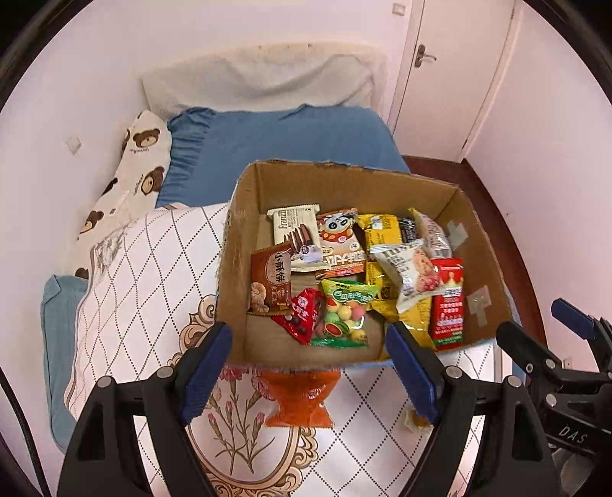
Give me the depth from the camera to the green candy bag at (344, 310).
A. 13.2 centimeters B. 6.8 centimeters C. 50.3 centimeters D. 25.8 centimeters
D
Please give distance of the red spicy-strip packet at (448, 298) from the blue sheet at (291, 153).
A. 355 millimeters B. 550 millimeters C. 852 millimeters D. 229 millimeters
C
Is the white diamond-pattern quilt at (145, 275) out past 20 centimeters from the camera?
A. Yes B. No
A
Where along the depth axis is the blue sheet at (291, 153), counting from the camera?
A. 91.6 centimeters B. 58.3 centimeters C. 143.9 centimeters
A
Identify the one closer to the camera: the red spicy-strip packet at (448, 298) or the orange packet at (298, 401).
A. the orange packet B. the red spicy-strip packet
A
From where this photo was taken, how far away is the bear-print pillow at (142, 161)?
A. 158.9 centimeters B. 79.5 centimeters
B
